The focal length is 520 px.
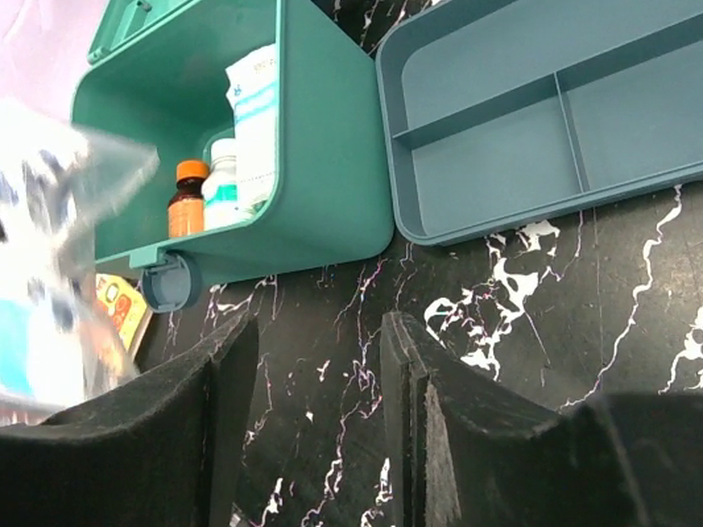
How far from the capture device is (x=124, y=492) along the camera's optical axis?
0.061 metres

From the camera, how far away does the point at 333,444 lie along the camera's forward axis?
1.164 ft

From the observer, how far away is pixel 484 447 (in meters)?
0.052

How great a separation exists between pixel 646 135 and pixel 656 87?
0.086 feet

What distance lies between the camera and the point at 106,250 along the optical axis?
1.301 feet

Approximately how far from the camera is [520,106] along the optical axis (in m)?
0.312

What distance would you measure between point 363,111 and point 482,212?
0.099 m

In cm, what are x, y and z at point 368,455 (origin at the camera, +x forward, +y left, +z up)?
(33.8, -1.1, -12.5)

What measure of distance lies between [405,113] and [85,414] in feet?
1.051

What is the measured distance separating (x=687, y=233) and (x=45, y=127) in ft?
0.912

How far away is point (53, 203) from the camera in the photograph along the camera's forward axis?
0.145 m

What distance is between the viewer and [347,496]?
0.342m

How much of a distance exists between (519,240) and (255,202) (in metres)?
0.169

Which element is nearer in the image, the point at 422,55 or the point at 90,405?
the point at 90,405

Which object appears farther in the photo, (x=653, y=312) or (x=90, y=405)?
(x=653, y=312)

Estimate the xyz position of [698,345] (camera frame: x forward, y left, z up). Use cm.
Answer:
(24.7, -16.6, -3.9)

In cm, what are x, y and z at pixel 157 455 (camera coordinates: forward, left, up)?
(7.2, 2.7, -2.7)

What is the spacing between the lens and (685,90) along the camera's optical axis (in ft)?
0.874

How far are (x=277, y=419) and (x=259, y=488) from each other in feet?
0.175

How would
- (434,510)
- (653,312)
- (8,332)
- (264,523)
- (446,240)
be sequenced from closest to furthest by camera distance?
1. (434,510)
2. (8,332)
3. (653,312)
4. (446,240)
5. (264,523)

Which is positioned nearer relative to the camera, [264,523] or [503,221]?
[503,221]

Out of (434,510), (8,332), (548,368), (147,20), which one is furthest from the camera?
(147,20)

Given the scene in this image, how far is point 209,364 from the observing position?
101 mm
